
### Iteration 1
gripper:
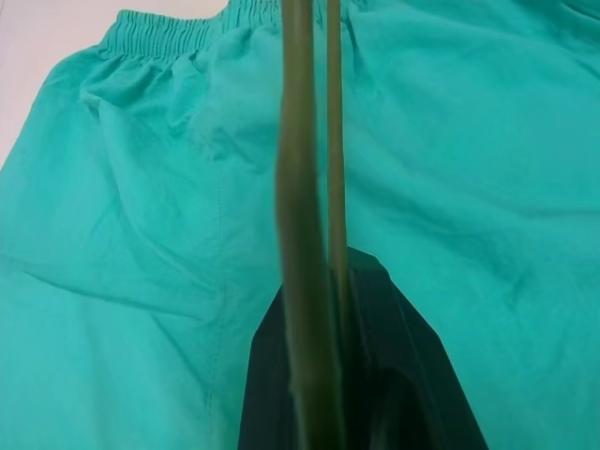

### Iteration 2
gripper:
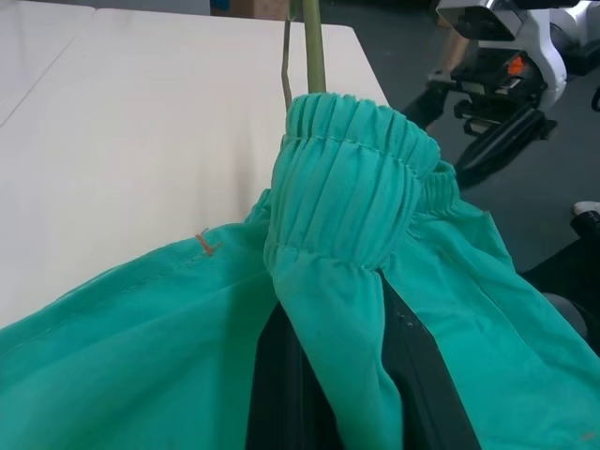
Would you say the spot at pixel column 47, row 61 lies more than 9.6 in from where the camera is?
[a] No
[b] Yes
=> b
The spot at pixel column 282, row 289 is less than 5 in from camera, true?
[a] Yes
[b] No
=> a
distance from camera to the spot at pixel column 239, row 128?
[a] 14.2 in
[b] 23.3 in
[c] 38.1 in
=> a
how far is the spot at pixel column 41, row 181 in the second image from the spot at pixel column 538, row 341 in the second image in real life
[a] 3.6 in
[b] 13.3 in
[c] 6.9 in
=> b
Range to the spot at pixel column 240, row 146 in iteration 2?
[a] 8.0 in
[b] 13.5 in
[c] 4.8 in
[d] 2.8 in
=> b
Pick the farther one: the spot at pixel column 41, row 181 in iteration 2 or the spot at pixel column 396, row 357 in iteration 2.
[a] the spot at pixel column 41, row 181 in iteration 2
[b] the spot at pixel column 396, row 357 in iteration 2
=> a
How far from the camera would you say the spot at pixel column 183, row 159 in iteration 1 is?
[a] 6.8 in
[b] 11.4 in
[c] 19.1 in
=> a
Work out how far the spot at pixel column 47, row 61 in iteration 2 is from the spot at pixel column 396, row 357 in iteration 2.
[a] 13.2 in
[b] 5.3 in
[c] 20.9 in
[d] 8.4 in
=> c
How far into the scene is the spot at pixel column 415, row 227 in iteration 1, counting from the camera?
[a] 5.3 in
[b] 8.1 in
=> a
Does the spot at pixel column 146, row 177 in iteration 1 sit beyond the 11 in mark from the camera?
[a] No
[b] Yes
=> a
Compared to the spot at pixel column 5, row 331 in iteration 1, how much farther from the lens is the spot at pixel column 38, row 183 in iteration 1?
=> 1.0 in.
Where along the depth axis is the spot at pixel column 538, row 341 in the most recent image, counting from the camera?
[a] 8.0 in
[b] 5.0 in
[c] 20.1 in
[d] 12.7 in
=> b
